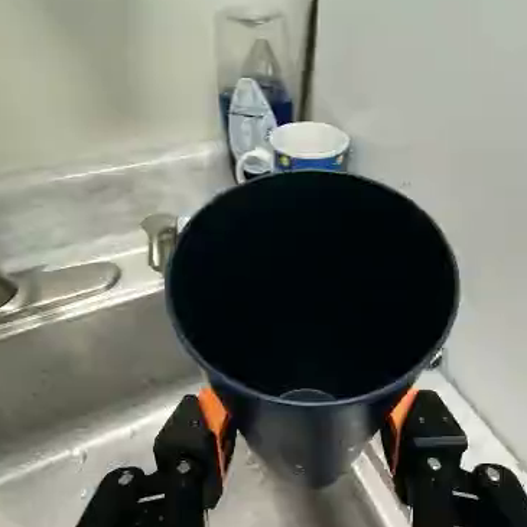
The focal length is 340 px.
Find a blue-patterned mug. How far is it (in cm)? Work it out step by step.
Pixel: (302, 143)
Edges: (242, 155), (349, 143)
Size in the image = √((349 − 242)² + (155 − 143)²) = 108 px
Real size ≈ 12.0 cm
Depth = focal length × real size / size in the image = 340 × 12.0 / 108 = 37.8 cm
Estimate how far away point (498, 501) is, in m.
0.11
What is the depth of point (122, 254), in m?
0.45
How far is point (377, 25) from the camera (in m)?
0.31
